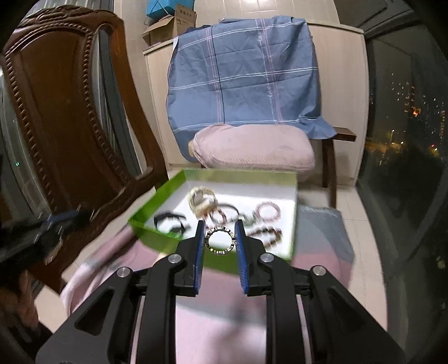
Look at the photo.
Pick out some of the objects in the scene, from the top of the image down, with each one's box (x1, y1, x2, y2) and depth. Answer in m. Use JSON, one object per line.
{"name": "blue plaid cloth", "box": [166, 16, 336, 162], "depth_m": 0.870}
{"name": "pink cushion", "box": [191, 124, 315, 179], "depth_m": 0.451}
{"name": "wooden chair", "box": [322, 127, 356, 209], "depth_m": 0.792}
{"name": "green box", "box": [129, 168, 297, 274], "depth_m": 0.252}
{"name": "pink gray tablecloth", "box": [61, 206, 354, 364], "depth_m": 0.167}
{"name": "black wristband", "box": [153, 212, 186, 235], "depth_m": 0.297}
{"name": "brown beaded bracelet", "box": [246, 227, 283, 248], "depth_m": 0.280}

